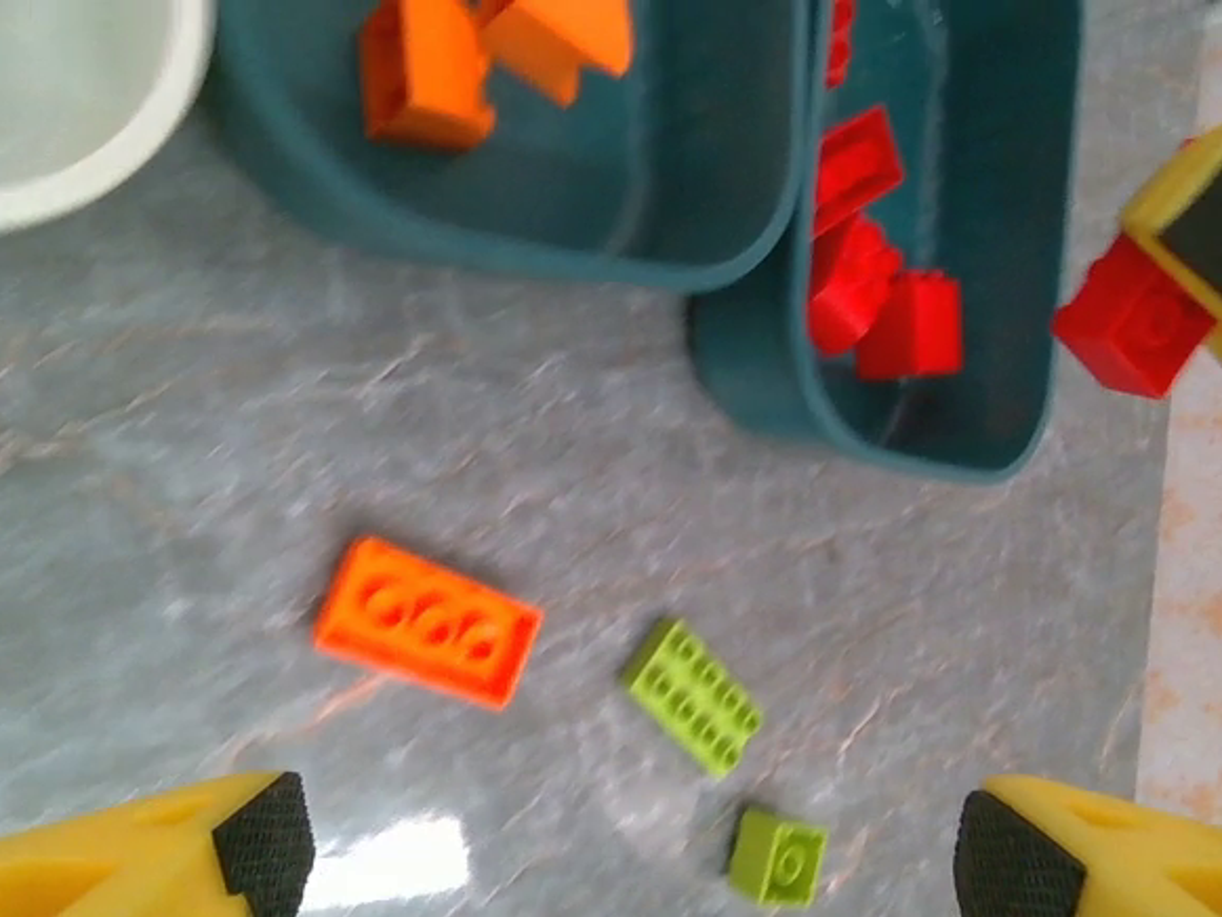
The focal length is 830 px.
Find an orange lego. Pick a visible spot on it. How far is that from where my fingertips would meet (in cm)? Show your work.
Where the fingertips would meet: at (633, 812), depth ~ 9.4 cm
Orange lego: at (425, 619), depth ~ 24.7 cm
Ahead = object depth - fingertip depth = 24.7 - 9.4 = 15.3 cm
Right of the fingertips ~ -6.0 cm
Down from the fingertips ~ -0.1 cm
Distance = sqrt(ahead**2 + right**2 + down**2) = sqrt(15.3**2 + (-6.0)**2 + (-0.1)**2) = 16.4 cm
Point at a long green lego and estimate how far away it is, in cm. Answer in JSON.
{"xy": [695, 690], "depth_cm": 31.1}
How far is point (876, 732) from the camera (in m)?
0.40
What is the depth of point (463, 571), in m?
0.26
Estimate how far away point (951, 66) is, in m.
0.38
